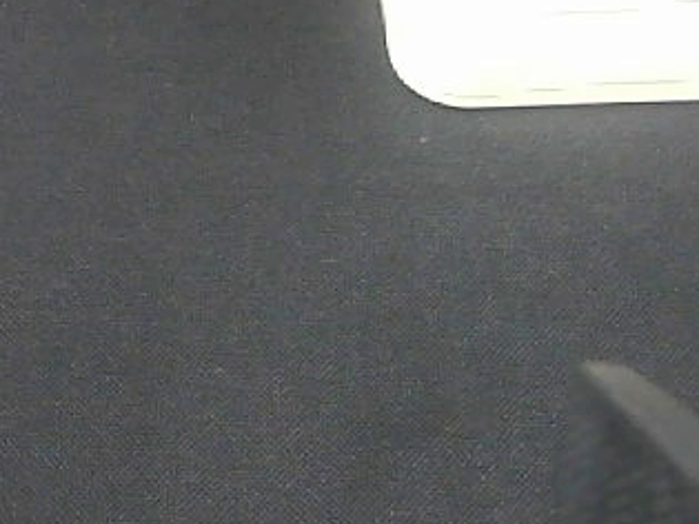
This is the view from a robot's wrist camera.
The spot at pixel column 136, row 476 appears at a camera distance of 37.6 cm.
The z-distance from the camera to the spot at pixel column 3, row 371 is 39.4 cm.
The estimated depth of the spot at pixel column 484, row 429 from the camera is 39.4 cm.
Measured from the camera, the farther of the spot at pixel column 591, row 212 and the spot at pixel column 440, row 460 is the spot at pixel column 591, row 212.
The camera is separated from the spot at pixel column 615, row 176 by 45.9 cm.
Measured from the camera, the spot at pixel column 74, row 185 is 44.2 cm away.
